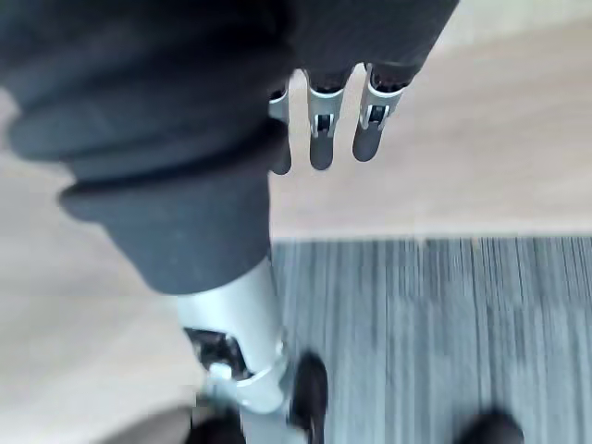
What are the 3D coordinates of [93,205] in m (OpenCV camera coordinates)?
(-0.065, -0.009, 0.094)

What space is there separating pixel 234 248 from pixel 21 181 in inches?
12.29

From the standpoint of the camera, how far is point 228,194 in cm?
10.1

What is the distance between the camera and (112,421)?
1.363 feet

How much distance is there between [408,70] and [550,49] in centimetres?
59.2

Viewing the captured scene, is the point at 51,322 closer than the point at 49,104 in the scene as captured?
No

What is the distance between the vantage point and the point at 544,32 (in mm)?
419

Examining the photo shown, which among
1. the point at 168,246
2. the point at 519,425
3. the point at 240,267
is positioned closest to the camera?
the point at 168,246

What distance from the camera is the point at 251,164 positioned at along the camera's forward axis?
9.5cm

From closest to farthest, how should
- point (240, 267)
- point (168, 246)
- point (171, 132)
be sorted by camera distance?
1. point (171, 132)
2. point (168, 246)
3. point (240, 267)

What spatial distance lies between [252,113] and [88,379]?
46.5cm

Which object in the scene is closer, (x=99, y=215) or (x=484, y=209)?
(x=99, y=215)

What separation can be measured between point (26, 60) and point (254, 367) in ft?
0.642

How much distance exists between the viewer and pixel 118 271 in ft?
1.297

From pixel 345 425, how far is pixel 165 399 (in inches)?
12.66

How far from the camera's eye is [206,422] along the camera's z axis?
0.794 ft

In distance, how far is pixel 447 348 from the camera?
0.462 m

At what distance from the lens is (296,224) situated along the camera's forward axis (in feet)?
1.904

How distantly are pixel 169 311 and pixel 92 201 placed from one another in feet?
1.429

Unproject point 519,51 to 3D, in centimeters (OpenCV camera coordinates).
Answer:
(37.9, -29.7, 45.2)

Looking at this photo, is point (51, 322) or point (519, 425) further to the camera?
point (519, 425)

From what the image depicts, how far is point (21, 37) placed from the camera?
0.207ft

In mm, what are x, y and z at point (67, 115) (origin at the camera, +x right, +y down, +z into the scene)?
(-59, -31, 75)
